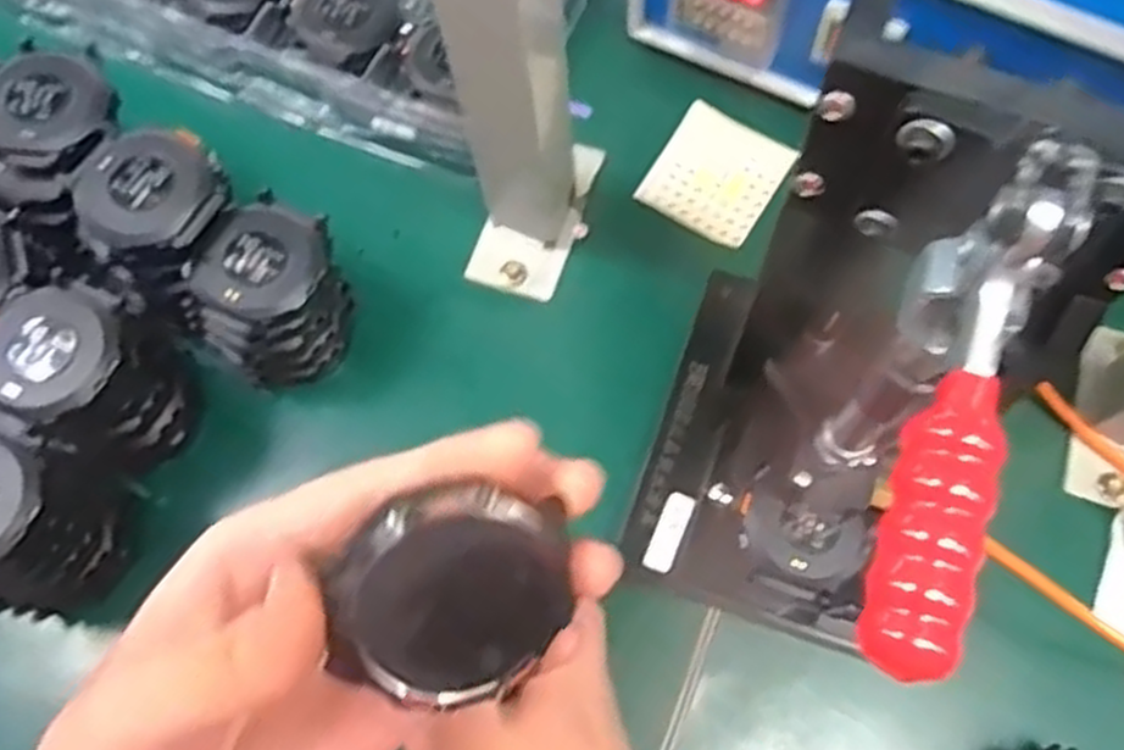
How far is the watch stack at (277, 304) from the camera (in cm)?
38.3
